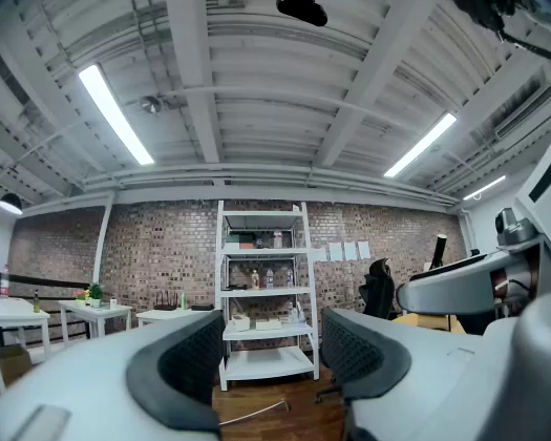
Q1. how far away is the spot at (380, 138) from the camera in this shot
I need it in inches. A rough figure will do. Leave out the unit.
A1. 81

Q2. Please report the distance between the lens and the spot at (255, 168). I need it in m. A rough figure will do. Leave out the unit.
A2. 2.10

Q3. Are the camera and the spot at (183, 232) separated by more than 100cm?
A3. Yes

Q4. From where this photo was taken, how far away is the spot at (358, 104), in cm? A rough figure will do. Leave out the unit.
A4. 135

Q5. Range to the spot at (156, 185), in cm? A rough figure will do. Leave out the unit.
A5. 232

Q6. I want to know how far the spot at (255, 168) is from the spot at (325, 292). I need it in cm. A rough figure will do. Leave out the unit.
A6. 201

